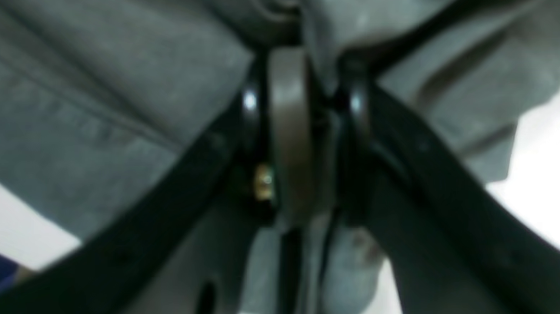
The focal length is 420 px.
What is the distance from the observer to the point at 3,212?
5.90 inches

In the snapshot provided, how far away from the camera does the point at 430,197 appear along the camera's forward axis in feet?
0.217

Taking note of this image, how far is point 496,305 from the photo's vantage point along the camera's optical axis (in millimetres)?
51

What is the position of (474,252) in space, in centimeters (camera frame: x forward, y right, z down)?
(5.7, 2.7, 1.3)

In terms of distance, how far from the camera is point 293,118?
0.087m

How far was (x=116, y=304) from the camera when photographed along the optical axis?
54mm

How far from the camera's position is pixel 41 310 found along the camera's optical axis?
2.12 inches

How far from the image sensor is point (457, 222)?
61 millimetres

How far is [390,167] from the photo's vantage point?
78 mm

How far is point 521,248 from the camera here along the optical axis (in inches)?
2.23
